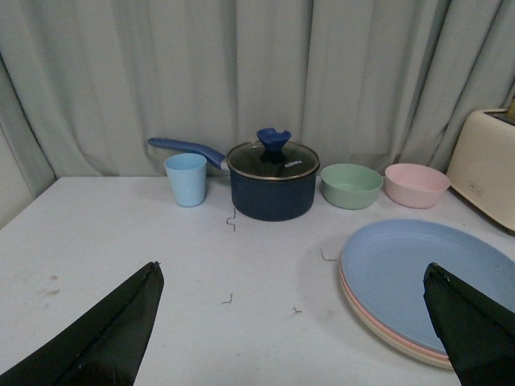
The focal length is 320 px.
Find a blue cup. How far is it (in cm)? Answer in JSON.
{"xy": [178, 172], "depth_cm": 55.3}
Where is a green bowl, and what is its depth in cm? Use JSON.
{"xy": [351, 178], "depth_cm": 67.0}
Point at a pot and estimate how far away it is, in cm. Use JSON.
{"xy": [261, 185], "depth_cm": 52.6}
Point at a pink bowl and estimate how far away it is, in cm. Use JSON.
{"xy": [406, 192], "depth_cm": 60.1}
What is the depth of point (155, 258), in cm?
48.8
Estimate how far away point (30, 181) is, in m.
0.625
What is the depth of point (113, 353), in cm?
7.4
